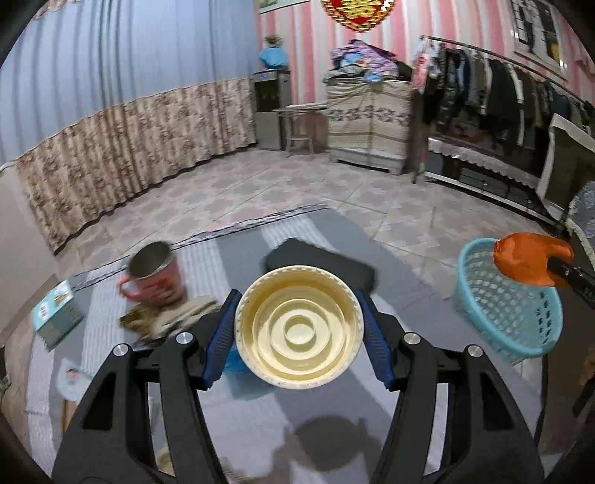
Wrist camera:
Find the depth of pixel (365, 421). 0.16 m
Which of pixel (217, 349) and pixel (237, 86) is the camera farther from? pixel (237, 86)
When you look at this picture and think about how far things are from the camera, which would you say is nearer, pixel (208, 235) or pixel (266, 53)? pixel (208, 235)
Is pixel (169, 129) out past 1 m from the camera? yes
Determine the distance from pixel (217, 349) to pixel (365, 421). 0.19 m
